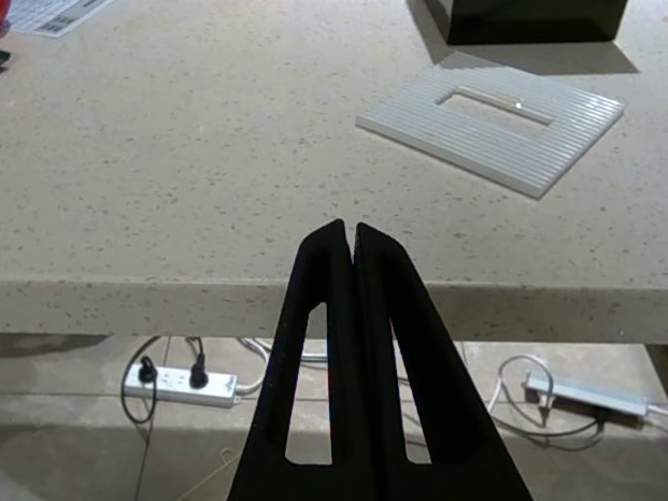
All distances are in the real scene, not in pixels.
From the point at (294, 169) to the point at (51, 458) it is 104.9 cm.
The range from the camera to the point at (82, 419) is 129.3 cm.
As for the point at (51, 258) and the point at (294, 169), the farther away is the point at (294, 169).
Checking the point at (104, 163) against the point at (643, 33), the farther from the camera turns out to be the point at (643, 33).
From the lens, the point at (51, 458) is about 123.2 cm away.
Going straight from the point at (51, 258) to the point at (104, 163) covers 9.2 cm.
